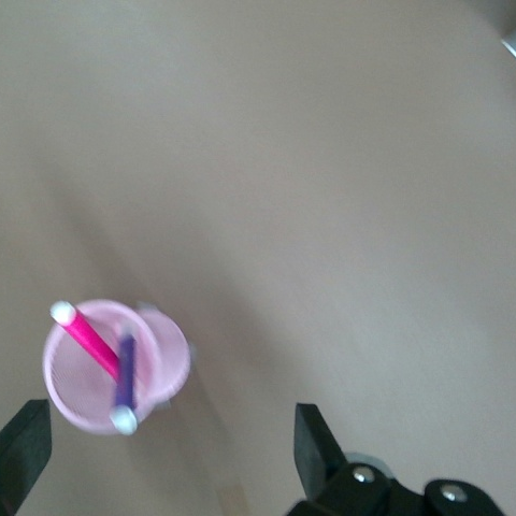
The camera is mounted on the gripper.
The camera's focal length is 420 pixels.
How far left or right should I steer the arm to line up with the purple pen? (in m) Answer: 0.042 left
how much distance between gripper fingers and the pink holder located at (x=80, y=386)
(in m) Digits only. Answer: 0.166
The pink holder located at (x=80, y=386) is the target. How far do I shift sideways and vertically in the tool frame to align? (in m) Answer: 0.079 left; 0.050 down
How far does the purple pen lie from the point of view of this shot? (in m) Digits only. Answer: 0.274
